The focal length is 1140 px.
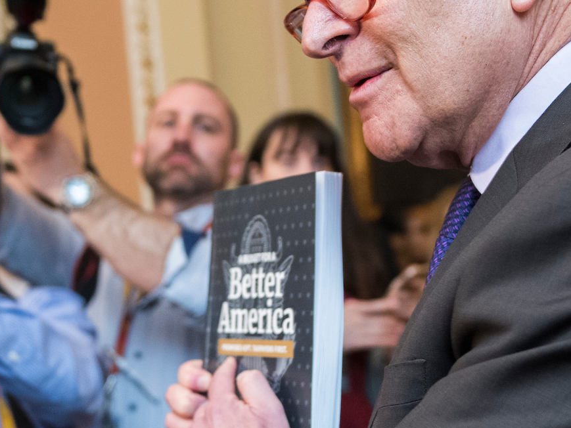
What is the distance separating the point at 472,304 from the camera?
2.77ft

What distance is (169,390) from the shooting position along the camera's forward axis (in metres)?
1.19

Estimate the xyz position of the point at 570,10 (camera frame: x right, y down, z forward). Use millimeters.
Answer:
(247, -177, 1022)

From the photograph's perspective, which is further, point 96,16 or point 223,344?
point 96,16

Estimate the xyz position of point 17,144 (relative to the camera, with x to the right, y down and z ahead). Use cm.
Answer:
(-57, -15, 240)

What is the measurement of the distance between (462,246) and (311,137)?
5.57 feet

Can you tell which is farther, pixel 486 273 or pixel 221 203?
pixel 221 203

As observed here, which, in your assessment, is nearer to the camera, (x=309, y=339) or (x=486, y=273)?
(x=486, y=273)

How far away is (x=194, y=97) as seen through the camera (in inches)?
111

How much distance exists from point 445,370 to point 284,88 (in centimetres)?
305

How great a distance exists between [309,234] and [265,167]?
1.62 meters

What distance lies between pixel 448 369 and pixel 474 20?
0.30 meters

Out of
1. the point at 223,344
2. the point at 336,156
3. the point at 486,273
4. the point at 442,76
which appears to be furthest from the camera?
the point at 336,156

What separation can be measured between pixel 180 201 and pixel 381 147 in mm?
1718

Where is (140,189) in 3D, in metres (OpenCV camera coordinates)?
(-0.47, -0.08, 3.71)

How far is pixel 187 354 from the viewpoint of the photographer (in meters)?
2.24

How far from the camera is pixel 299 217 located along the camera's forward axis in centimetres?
111

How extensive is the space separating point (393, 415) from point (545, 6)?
38 centimetres

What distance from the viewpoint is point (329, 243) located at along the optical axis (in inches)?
42.5

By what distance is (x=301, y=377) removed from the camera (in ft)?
3.49

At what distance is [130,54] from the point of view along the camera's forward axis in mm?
3722

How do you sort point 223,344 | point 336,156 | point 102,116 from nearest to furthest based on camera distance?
1. point 223,344
2. point 336,156
3. point 102,116

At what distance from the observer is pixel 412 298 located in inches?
94.4
